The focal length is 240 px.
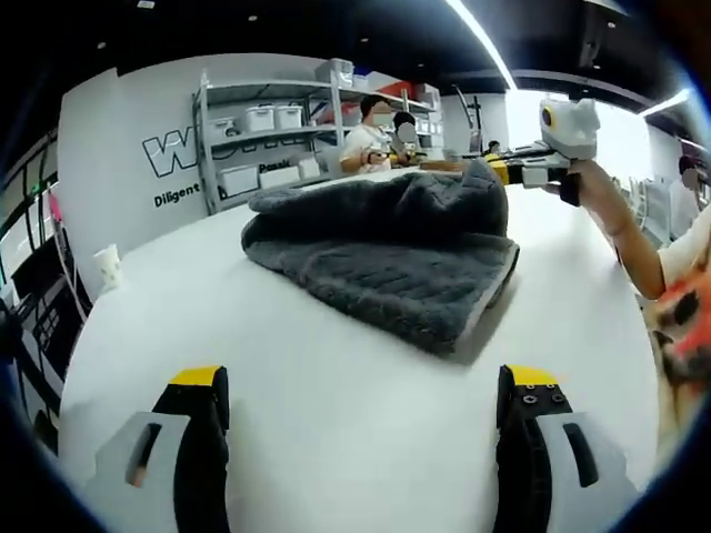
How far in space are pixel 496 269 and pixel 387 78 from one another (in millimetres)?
5025

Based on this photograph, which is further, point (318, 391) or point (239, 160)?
point (239, 160)

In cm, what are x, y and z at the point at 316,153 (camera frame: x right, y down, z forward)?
(-55.3, -141.1, 269.0)

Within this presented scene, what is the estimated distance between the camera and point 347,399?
11.7 cm

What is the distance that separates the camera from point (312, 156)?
2598 millimetres

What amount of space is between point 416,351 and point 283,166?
3013 millimetres

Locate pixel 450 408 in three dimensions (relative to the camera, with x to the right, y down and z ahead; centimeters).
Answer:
(4.8, 7.5, 10.2)

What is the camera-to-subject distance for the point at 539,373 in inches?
2.90

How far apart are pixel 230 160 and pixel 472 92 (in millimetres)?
5924

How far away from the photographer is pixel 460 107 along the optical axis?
15.234ft

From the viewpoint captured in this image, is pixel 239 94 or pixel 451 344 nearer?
pixel 451 344

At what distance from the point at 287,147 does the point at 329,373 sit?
3076 millimetres

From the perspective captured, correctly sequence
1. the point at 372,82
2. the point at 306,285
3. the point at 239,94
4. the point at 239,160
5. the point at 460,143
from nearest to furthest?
1. the point at 306,285
2. the point at 239,94
3. the point at 239,160
4. the point at 372,82
5. the point at 460,143

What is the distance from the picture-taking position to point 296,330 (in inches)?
6.89

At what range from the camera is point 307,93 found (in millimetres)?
2320

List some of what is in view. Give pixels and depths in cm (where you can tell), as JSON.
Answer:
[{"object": "dark grey towel", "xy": [389, 251], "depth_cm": 23.5}, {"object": "white table", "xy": [333, 444], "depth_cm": 9.1}, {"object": "paper cup", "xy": [107, 272]}]

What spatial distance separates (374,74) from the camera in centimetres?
331.3

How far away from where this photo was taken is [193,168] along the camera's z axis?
186.1cm
